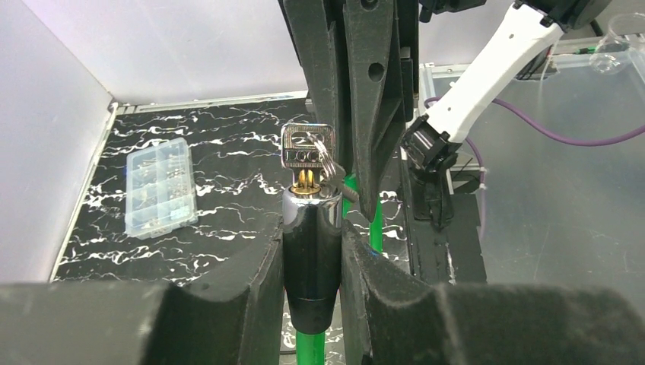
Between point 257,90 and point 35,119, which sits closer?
point 35,119

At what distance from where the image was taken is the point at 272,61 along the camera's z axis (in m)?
0.764

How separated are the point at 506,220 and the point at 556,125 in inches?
9.73

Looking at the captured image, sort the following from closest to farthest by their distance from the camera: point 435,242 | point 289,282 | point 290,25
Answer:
point 289,282, point 290,25, point 435,242

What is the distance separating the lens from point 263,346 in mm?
79

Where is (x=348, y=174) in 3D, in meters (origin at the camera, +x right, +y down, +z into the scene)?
(0.018, -0.006, 0.186)

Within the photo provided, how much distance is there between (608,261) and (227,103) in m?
0.819

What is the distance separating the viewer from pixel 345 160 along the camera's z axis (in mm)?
184

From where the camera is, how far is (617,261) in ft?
1.727

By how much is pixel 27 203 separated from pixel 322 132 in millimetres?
779

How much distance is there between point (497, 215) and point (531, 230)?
0.059m

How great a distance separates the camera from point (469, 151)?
657 mm

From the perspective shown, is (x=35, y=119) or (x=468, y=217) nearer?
(x=468, y=217)

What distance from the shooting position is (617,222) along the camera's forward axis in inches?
21.86

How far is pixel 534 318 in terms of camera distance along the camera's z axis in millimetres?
31

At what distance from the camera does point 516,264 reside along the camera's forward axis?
54.7 cm

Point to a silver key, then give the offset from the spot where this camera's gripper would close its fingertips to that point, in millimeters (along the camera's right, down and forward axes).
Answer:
(306, 147), offset (-1, -31, -38)

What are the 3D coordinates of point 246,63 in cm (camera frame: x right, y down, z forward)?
(-16.5, -28.6, 76.9)
